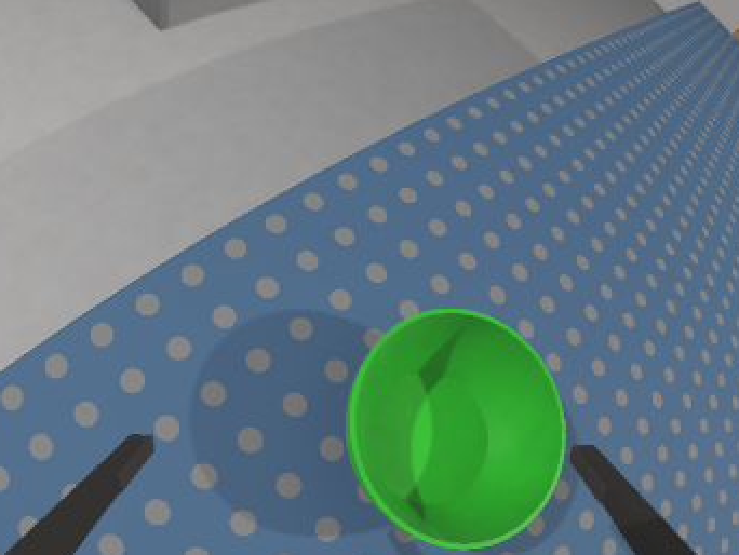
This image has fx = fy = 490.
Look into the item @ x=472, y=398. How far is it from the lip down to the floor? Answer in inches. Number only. 1.7
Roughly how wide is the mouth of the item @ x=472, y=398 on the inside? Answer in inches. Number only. 4.2
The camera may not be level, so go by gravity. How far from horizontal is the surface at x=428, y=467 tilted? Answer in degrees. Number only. 0
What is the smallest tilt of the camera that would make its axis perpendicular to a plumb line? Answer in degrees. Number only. 58
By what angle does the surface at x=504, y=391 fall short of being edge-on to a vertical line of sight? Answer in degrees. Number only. 29
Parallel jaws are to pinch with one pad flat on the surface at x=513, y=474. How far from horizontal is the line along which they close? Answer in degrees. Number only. 28
